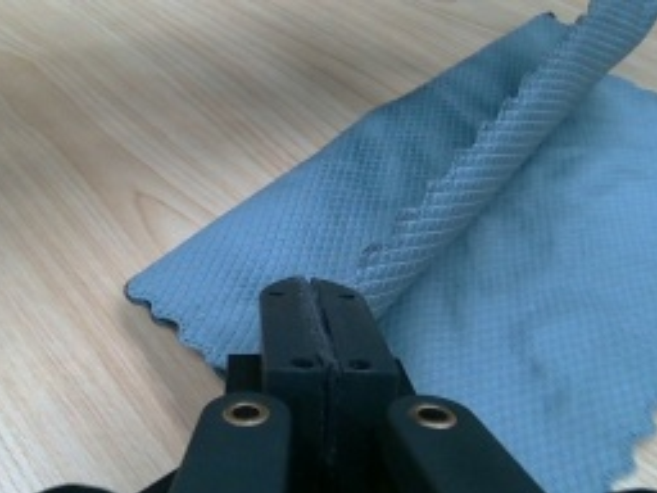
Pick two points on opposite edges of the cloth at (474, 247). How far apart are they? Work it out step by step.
Actual size: about 14.7 cm
Opposite edges: (368, 115), (632, 443)
Apparent size = sqrt((632 - 368)^2 + (443 - 115)^2) = 421 px
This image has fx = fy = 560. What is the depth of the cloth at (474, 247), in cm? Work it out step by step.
Distance = focal length * actual size / apparent size = 560 * 14.7 / 421 = 19.6 cm
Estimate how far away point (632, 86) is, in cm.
25.9
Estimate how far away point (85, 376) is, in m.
0.158
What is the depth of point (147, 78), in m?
0.250
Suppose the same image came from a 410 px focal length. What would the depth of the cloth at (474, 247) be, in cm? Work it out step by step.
Distance = focal length * actual size / apparent size = 410 * 14.7 / 421 = 14.3 cm
